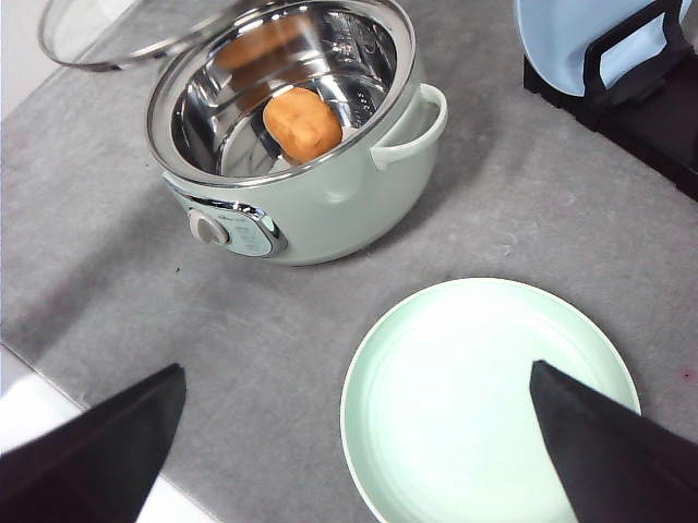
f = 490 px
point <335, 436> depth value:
15.0 inches
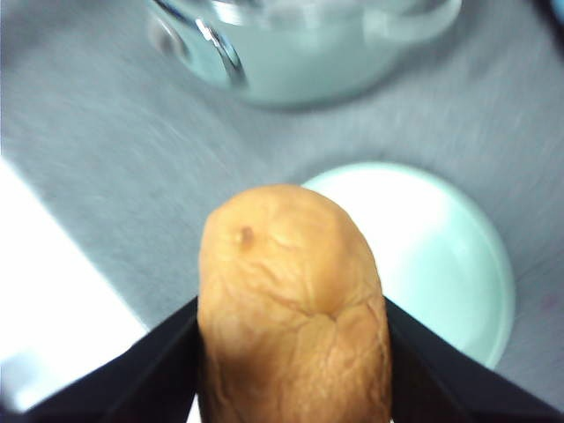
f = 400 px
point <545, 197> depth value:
13.6 inches
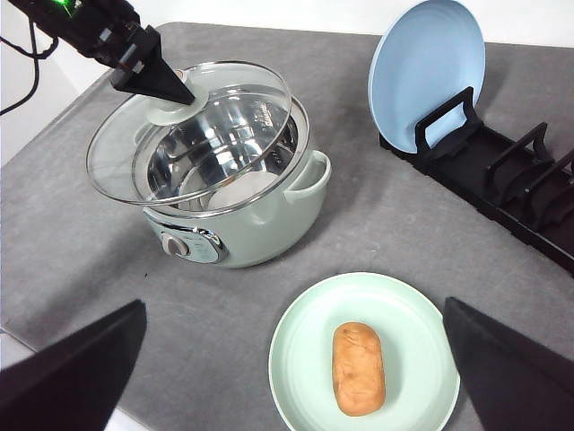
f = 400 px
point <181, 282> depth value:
22.4 inches
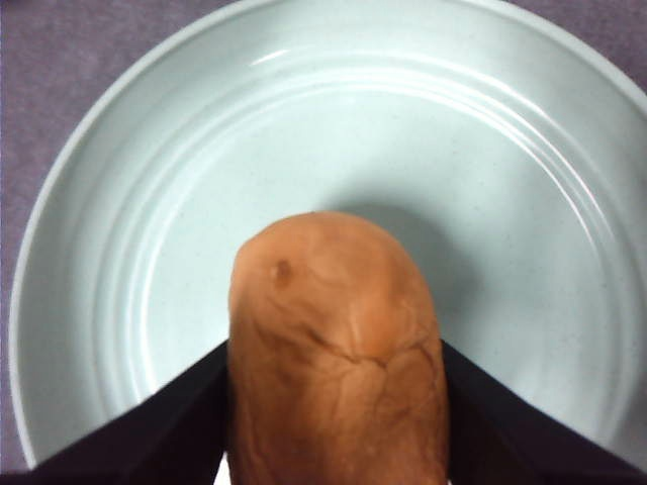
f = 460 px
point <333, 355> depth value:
3.3 inches
